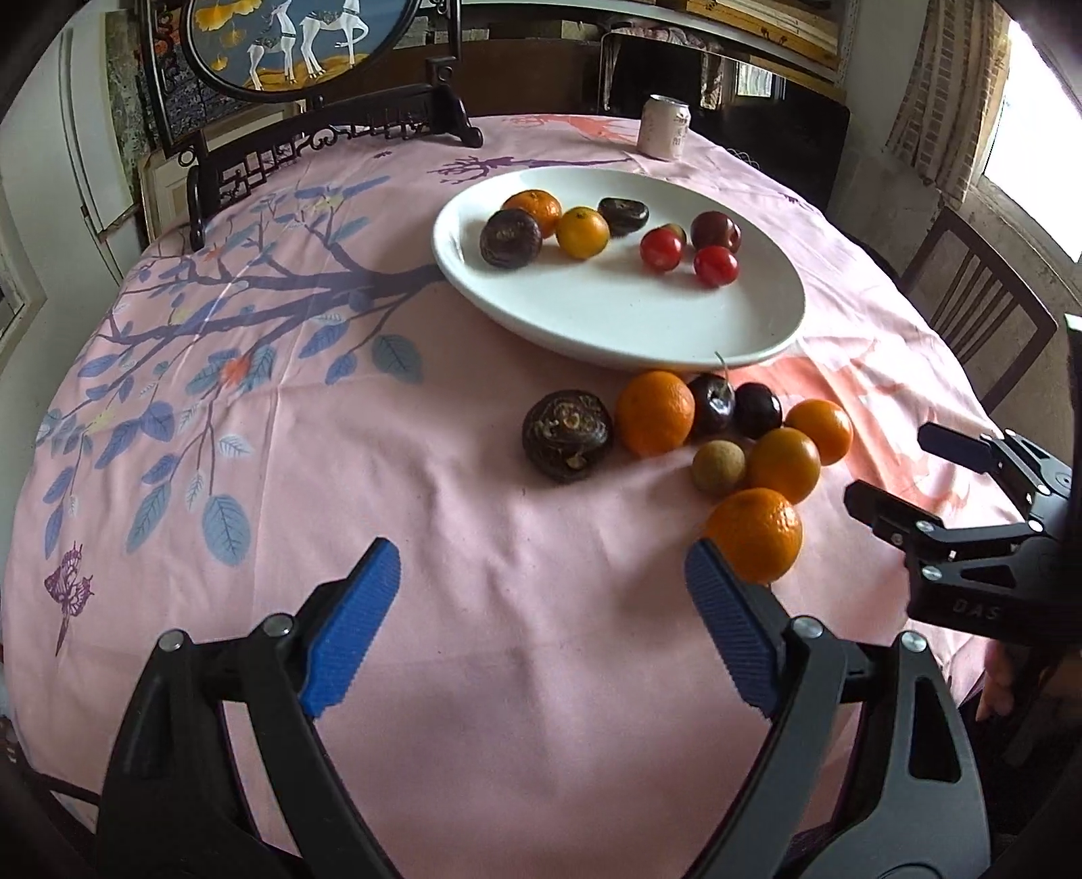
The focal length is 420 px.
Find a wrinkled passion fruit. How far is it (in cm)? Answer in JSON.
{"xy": [566, 435], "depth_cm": 16.8}
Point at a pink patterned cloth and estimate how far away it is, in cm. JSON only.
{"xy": [270, 420], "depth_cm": 18.6}
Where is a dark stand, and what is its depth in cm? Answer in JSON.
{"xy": [324, 128], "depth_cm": 36.9}
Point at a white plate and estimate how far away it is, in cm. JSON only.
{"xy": [628, 324], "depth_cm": 23.2}
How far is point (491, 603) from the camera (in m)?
0.145
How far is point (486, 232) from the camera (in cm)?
24.2
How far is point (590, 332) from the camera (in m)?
0.224
